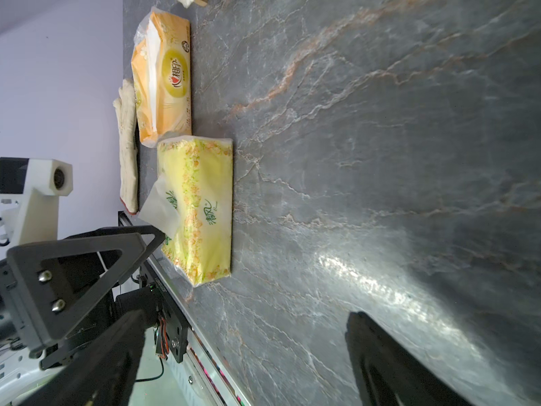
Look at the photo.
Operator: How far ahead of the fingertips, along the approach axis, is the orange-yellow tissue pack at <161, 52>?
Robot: Estimated 211 millimetres.
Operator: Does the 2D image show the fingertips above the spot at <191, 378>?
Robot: Yes.
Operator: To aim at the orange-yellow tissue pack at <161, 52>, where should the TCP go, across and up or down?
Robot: 87 millimetres to the left and 108 millimetres up.
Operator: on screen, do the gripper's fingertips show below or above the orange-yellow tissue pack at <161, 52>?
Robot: The gripper's fingertips appear below the orange-yellow tissue pack at <161, 52> in the 2D image.
